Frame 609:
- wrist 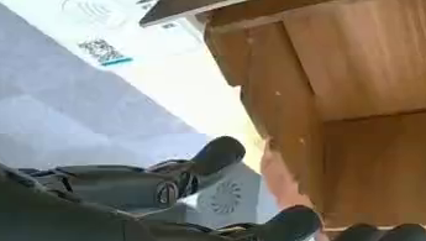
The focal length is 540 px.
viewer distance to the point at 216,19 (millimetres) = 176
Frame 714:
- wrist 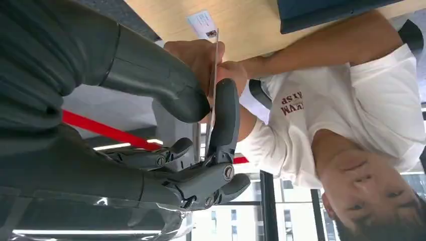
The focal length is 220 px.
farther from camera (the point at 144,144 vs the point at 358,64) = point at 144,144
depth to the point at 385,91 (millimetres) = 481
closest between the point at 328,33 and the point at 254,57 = point at 328,33
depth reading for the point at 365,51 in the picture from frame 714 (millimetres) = 461
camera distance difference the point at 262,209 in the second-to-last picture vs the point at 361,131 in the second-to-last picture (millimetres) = 1247
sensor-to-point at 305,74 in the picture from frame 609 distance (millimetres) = 239
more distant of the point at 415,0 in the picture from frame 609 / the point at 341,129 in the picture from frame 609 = point at 341,129 in the picture from frame 609
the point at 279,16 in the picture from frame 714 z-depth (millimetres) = 472
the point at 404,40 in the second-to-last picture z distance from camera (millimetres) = 209
